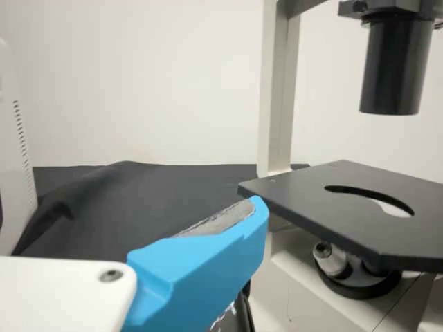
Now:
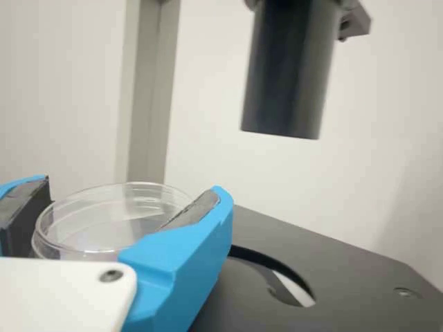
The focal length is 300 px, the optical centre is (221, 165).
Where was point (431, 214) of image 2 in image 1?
out of view
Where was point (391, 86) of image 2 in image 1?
out of view
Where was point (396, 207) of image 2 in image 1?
out of view
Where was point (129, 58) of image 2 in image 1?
[266, 101]
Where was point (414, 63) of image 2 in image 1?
out of view
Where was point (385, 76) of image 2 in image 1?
out of view
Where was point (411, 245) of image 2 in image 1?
out of view
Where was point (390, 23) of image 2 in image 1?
out of view
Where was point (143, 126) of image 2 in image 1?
[275, 144]
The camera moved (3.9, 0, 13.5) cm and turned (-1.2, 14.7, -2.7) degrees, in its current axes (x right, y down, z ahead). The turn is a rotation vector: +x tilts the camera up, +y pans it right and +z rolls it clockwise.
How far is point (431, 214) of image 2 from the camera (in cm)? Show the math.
Match in image 1: out of view, so can't triangulate
Estimated depth: about 31.3 cm
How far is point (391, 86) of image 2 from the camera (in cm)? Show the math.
Match in image 1: out of view, so can't triangulate
Estimated depth: about 32.4 cm
